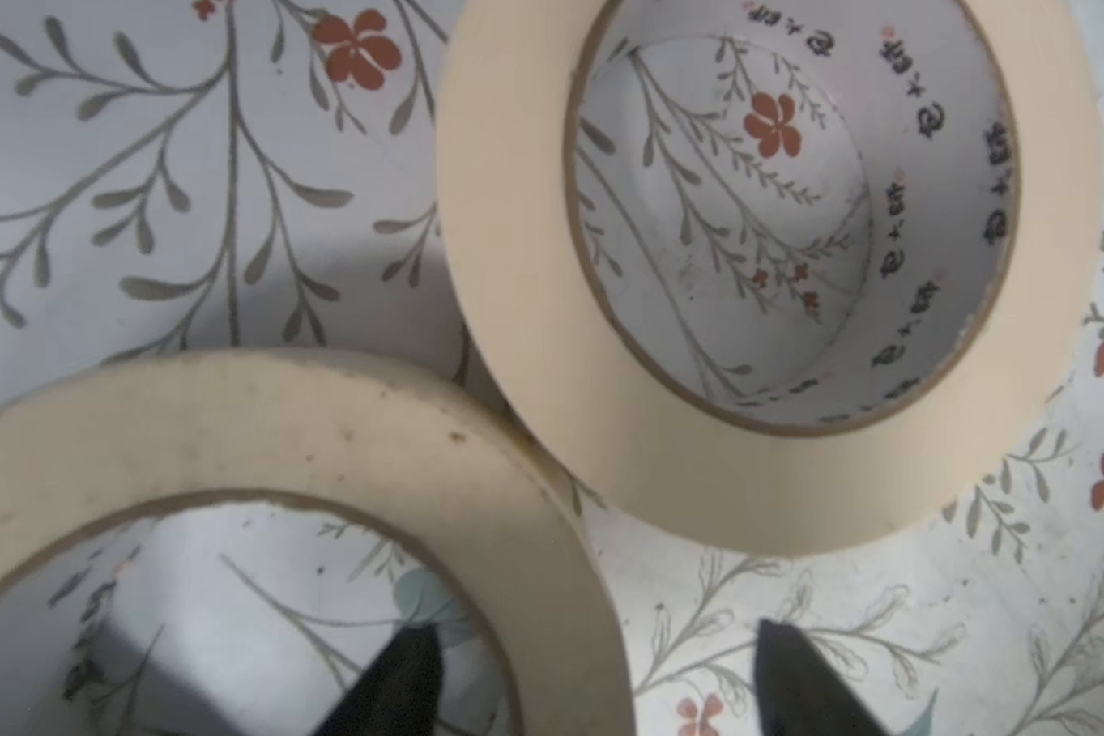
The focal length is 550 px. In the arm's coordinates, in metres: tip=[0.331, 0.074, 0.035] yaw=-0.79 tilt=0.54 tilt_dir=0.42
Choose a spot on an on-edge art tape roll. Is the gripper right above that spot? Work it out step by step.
On-edge art tape roll: at (771, 168)
Going straight down, the gripper lands at: (590, 651)
Offset right in the picture ~ 0.047 m
Offset up in the picture ~ 0.089 m
Picture right, in the arm's axes = (cos(yaw), sin(yaw)) = (cos(-0.79), sin(-0.79)) = (0.704, -0.710)
Picture up, in the arm's axes = (-sin(yaw), cos(yaw)) = (0.710, 0.704)
Move = offset right * picture right + offset up * picture up = 0.047 * (0.704, -0.710) + 0.089 * (0.710, 0.704) = (0.096, 0.029) m
New position = tip + move = (0.331, 0.074) + (0.096, 0.029) = (0.427, 0.103) m
Length of the move = sqrt(0.096**2 + 0.029**2) = 0.100 m
Lined up (within 0.02 m)? 0.100 >= 0.02, so no
